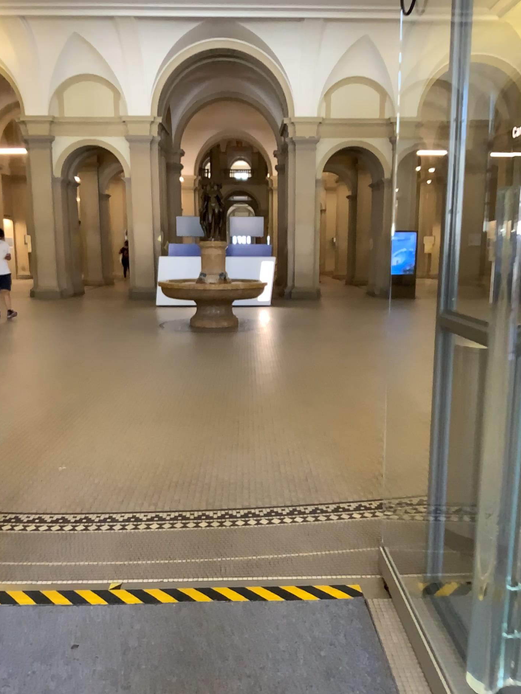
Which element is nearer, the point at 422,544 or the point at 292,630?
the point at 292,630

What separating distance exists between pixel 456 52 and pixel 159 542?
8.05 ft

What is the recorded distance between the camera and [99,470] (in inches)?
148

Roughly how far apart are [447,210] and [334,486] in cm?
189

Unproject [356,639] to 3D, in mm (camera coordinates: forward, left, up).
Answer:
(2159, -348, -1060)

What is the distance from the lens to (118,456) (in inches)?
158

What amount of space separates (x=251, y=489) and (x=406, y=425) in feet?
5.62

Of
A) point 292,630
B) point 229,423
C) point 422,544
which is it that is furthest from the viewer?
point 229,423

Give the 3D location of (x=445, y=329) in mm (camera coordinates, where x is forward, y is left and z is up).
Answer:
(2250, -698, 67)

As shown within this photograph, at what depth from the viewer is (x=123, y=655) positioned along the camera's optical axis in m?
2.09

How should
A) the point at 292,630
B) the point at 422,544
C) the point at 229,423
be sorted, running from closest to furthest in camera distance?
1. the point at 292,630
2. the point at 422,544
3. the point at 229,423

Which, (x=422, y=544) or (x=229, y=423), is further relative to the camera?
(x=229, y=423)

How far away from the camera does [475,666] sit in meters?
1.60

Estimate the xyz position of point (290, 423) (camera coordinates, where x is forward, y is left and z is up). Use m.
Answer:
(4.75, -0.24, -0.61)

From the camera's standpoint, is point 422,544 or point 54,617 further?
point 422,544

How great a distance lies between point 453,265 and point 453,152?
0.41 meters

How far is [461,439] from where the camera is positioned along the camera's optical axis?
353 centimetres

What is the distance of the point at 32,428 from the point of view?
4.54m

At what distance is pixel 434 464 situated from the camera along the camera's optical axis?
2.44m

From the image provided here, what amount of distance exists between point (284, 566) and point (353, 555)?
1.10ft

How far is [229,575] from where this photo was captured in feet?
8.50

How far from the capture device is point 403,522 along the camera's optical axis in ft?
10.1

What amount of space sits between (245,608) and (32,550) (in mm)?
1118
